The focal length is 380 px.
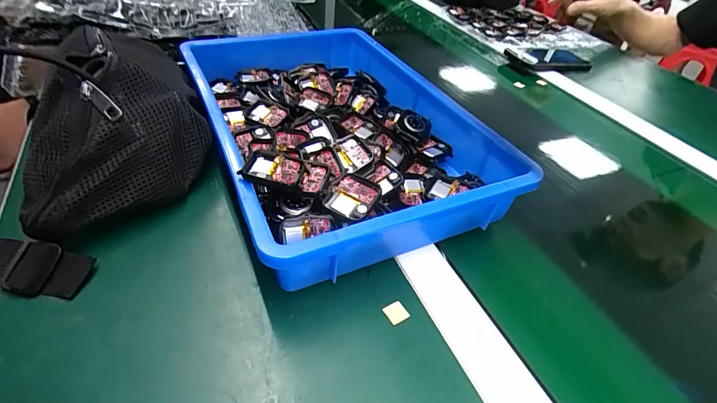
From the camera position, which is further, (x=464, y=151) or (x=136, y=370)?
(x=464, y=151)

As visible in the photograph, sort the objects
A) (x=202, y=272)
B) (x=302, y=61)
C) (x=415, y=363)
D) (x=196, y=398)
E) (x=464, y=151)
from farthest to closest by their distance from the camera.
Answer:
(x=302, y=61), (x=464, y=151), (x=202, y=272), (x=415, y=363), (x=196, y=398)

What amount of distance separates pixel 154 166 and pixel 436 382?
0.28 meters

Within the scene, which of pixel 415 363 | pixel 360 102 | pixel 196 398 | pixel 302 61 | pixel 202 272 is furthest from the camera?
pixel 302 61

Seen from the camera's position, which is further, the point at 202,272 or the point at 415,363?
the point at 202,272

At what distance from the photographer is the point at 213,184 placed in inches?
14.57

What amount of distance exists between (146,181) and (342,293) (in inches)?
7.47

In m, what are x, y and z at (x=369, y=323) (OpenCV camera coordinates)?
(0.008, 0.089, 0.278)

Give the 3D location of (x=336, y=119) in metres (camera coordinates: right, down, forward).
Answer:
(-0.025, -0.091, 0.416)

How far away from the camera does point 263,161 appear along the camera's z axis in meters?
0.30

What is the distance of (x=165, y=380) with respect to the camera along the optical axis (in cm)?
23.4

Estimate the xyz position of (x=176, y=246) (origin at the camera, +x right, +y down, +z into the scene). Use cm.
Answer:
(-15.3, 3.8, 31.7)

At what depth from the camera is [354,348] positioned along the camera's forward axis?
0.27m

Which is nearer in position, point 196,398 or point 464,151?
point 196,398

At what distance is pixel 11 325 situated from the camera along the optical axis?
0.26m

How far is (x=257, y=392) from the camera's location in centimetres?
23.6

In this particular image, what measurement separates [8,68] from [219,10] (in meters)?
0.26

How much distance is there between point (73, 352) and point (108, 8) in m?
0.41

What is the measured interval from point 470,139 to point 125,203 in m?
0.33

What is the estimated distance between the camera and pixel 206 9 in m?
0.49

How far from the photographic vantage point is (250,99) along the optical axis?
438mm

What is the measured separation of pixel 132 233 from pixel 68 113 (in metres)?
0.10

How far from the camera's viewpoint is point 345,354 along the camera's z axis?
0.26m
